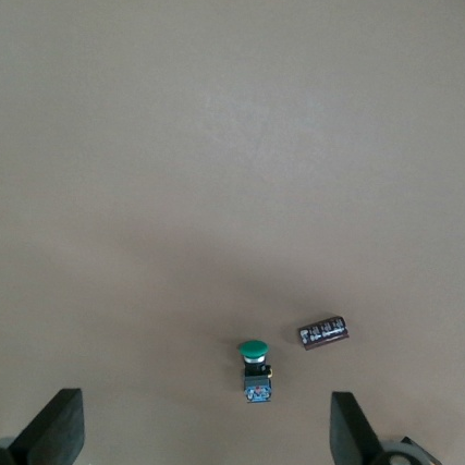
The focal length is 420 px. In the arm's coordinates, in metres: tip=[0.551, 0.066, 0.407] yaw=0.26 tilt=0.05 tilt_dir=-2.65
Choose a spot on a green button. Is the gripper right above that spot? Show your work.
Green button: pixel (252, 350)
Where the gripper would land: (241, 254)
Offset right in the picture ≈ 0.013 m
Offset up in the picture ≈ -0.128 m
Picture right, in the arm's axes = (cos(yaw), sin(yaw)) = (cos(0.26), sin(0.26)) = (0.966, 0.257)
Picture up, in the arm's axes = (-sin(yaw), cos(yaw)) = (-0.257, 0.966)
Move = offset right * picture right + offset up * picture up = 0.013 * (0.966, 0.257) + (-0.128) * (-0.257, 0.966) = (0.045, -0.120) m
Goal = tip + move = (0.551, 0.066) + (0.045, -0.120) = (0.596, -0.054) m
Length of the move = sqrt(0.045^2 + (-0.120)^2) = 0.128 m
Lined up (within 0.02 m)? 0.128 >= 0.02, so no
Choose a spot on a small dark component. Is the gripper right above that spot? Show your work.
Small dark component: pixel (331, 329)
Where the gripper would land: (241, 254)
Offset right in the picture ≈ 0.119 m
Offset up in the picture ≈ -0.099 m
Picture right, in the arm's axes = (cos(yaw), sin(yaw)) = (cos(0.26), sin(0.26)) = (0.966, 0.257)
Picture up, in the arm's axes = (-sin(yaw), cos(yaw)) = (-0.257, 0.966)
Move = offset right * picture right + offset up * picture up = 0.119 * (0.966, 0.257) + (-0.099) * (-0.257, 0.966) = (0.140, -0.065) m
Goal = tip + move = (0.551, 0.066) + (0.140, -0.065) = (0.691, 0.001) m
Length of the move = sqrt(0.140^2 + (-0.065)^2) = 0.154 m
Lined up (within 0.02 m)? 0.154 >= 0.02, so no
